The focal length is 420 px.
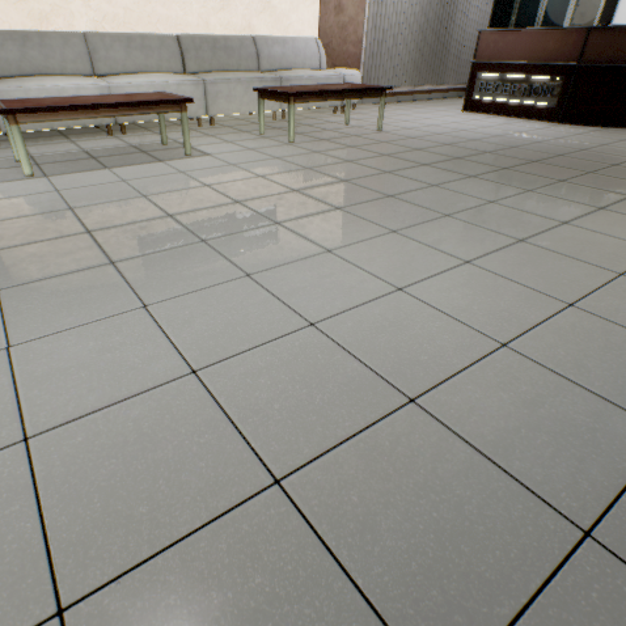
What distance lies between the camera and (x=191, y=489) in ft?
3.38

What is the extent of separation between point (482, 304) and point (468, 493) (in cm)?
97

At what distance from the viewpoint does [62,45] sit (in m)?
4.69

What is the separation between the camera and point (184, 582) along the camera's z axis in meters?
0.86

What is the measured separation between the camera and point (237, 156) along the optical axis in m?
4.10

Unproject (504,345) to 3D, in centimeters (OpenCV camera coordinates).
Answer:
(70, 11, 160)

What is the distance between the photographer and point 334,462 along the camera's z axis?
1122 millimetres

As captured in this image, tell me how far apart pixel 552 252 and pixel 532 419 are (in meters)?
1.38

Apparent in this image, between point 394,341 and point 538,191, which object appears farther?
point 538,191

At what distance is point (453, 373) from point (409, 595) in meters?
0.73

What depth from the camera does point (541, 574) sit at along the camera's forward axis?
0.93 meters

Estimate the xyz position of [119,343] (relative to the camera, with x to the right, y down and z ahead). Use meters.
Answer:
(-0.71, 0.11, 1.49)

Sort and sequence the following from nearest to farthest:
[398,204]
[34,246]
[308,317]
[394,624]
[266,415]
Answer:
[394,624] → [266,415] → [308,317] → [34,246] → [398,204]

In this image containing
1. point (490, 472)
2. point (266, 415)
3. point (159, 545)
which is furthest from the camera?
point (266, 415)

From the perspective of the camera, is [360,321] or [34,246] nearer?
[360,321]

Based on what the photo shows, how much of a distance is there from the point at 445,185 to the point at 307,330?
7.70ft

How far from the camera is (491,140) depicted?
200 inches

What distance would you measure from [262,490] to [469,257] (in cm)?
169

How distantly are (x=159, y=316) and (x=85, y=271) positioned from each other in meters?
0.60

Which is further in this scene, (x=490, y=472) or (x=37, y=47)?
(x=37, y=47)

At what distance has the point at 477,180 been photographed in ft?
11.7

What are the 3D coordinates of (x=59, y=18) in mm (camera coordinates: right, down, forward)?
(-3084, -3573, 4722)

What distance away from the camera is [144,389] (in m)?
1.31
